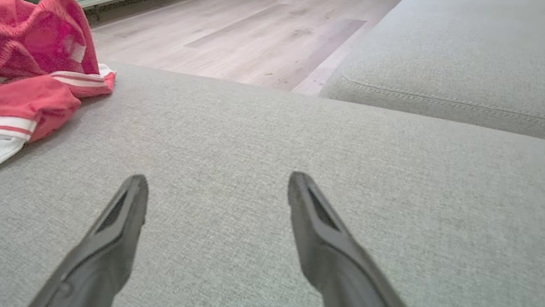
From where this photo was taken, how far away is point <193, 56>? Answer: 168.0 cm.
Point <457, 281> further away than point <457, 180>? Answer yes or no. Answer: No.
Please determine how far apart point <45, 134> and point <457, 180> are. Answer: 33.7 cm.
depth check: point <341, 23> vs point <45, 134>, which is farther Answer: Point <341, 23>.
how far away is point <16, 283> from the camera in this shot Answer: 17.8 cm.
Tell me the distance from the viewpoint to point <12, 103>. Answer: 26.9 cm.
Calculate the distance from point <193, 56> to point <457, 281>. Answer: 165.1 cm.
